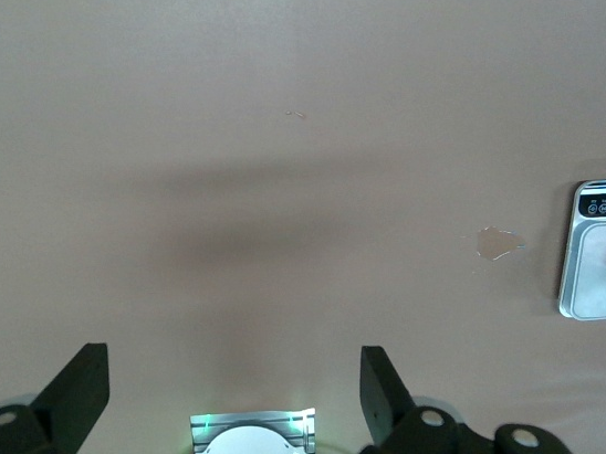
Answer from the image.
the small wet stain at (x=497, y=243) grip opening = 0.054 meters
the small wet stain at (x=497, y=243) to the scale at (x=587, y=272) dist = 0.118 meters
